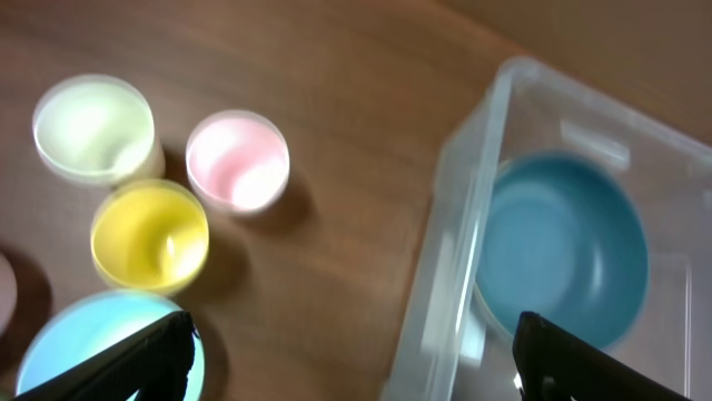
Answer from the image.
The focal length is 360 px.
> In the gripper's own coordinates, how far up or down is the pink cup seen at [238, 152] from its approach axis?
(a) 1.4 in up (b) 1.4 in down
b
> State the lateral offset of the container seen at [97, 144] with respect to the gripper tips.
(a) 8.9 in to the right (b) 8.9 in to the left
b
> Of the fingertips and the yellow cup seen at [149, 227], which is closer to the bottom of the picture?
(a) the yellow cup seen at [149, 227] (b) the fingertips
b
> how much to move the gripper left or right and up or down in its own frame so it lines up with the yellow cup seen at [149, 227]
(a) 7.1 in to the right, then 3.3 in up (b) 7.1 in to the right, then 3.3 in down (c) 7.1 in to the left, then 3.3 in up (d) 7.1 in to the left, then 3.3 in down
d
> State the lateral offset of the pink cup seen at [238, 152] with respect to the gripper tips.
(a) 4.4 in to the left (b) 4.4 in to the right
a
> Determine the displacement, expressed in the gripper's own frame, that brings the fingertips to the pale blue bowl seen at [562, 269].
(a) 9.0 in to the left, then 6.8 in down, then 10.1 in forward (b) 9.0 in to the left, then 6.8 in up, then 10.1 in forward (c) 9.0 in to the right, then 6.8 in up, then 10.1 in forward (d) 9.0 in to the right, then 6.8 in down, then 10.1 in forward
d
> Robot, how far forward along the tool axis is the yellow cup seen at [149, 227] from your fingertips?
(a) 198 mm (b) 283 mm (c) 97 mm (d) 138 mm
a
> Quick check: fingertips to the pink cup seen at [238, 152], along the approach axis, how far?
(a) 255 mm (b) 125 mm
a
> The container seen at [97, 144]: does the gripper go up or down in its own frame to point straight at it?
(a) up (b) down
b
